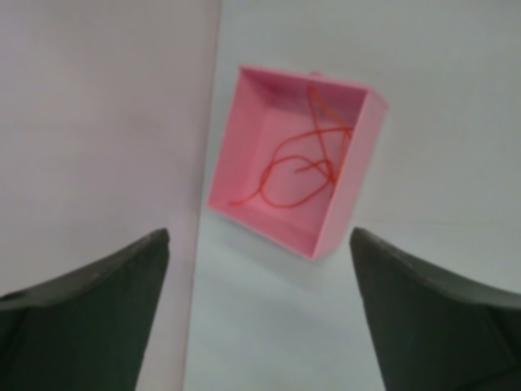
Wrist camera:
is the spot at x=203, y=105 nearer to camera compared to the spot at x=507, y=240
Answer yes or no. No
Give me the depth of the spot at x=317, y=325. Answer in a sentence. Looking through the camera, the spot at x=317, y=325 is about 38.4cm away.
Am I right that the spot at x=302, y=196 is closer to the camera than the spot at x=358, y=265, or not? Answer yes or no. No
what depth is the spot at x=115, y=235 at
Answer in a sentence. The z-distance from the camera to the spot at x=115, y=235 is 38.5cm.
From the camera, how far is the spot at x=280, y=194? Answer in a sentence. The estimated depth of the spot at x=280, y=194 from the camera is 40.2cm.
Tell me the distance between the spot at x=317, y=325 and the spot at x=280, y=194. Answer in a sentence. The spot at x=317, y=325 and the spot at x=280, y=194 are 16.6cm apart.
